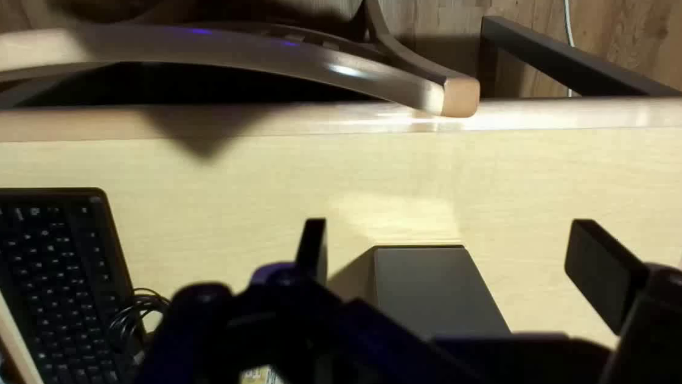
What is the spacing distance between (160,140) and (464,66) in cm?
92.4

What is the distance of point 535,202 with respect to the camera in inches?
20.79

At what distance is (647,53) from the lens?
3.886 feet

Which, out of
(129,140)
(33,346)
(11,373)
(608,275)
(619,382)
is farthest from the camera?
(11,373)

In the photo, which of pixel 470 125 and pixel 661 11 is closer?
pixel 470 125

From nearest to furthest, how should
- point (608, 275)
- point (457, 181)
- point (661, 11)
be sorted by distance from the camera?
1. point (608, 275)
2. point (457, 181)
3. point (661, 11)

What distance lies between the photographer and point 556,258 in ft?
1.875

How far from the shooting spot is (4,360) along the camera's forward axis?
0.650 meters

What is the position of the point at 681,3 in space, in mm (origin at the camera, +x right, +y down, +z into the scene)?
(891, -495, 1124)

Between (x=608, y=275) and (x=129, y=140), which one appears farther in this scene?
(x=129, y=140)

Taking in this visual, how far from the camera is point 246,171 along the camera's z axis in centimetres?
49.2

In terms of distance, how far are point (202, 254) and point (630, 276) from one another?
49.0cm

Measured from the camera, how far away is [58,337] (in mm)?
565

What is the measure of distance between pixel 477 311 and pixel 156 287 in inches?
15.05

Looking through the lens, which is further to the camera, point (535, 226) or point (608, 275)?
point (535, 226)

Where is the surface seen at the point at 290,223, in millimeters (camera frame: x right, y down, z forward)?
(-59, 37, 527)

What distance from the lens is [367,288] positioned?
22.36 inches

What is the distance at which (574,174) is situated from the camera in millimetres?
511

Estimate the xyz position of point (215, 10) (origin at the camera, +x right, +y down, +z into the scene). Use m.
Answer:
(-0.304, -0.443, 1.096)

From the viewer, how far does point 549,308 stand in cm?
61.4

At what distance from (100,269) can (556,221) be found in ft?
1.772

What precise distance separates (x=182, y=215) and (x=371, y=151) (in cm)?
22.6

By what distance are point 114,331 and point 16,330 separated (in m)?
0.132
